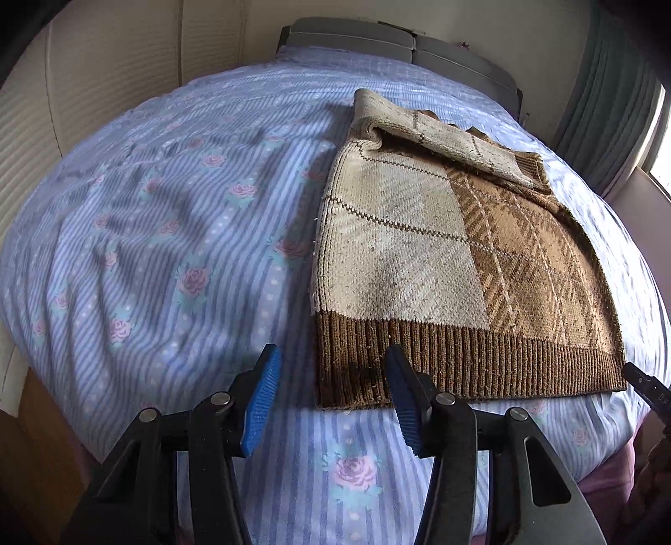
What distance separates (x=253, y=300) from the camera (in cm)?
14.0

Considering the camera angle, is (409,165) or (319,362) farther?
(409,165)

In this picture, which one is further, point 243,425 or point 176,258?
point 176,258

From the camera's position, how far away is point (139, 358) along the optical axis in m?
0.113

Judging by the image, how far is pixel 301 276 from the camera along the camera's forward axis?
151mm

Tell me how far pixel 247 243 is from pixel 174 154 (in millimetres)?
186

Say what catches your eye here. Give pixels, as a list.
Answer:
- grey headboard (399, 45)
- cream wall panel (84, 84)

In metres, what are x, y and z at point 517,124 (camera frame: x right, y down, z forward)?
(1.108, -0.956, 1.012)

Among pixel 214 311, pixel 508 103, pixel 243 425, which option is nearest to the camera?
pixel 243 425

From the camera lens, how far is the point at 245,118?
0.940ft

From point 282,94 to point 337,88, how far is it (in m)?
0.132

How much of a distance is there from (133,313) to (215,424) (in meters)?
0.118

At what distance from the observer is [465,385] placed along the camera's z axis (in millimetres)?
129

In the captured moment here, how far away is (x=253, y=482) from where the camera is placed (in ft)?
0.289

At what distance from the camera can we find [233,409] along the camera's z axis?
70 millimetres

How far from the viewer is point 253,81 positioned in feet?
1.494

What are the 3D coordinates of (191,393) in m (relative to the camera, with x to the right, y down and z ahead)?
(-0.071, 0.055, 0.108)

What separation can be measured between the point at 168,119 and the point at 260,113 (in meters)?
0.185
